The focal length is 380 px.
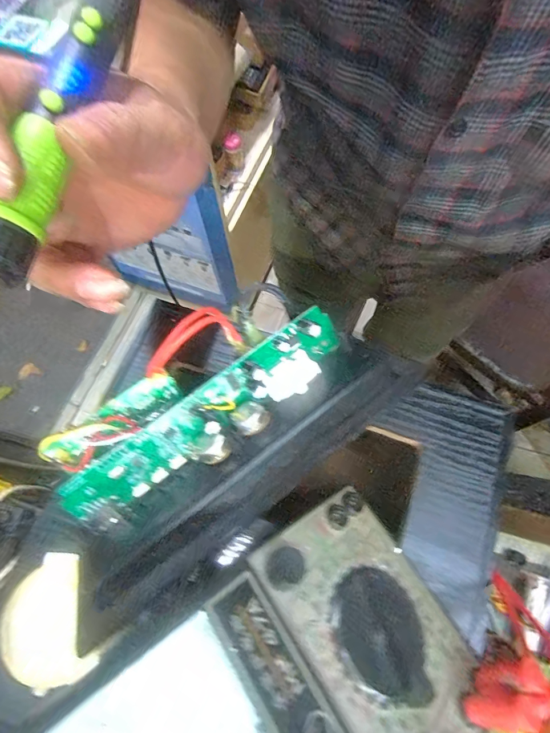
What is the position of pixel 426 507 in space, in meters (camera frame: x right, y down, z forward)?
(0.088, 0.082, 0.223)

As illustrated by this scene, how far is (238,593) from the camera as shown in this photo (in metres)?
0.134

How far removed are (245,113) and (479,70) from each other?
15.9 cm

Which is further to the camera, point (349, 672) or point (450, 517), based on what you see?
point (450, 517)

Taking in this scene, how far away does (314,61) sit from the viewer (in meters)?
0.265

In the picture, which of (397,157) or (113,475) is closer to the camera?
(113,475)

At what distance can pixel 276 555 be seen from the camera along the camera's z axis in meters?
0.156

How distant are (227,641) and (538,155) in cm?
32.2

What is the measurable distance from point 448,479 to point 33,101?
265 mm

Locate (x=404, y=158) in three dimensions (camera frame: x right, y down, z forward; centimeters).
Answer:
(9.5, -15.3, 28.0)

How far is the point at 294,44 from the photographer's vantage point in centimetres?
26.1

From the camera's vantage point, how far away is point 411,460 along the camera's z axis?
0.776 feet

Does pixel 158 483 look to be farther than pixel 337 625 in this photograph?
Yes

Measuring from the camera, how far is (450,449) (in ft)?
0.774

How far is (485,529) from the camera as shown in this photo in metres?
0.219

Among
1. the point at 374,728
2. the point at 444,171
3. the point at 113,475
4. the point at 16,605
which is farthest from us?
the point at 444,171

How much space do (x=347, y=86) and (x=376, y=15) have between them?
4.7 cm

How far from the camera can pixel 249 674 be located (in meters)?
0.121

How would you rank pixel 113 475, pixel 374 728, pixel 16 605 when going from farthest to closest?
pixel 16 605, pixel 113 475, pixel 374 728

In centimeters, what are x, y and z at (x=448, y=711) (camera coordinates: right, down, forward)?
(6.9, 13.7, 15.2)

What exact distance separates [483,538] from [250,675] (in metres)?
0.158

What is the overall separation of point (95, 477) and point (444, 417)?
0.672 ft

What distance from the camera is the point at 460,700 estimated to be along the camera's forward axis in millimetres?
155
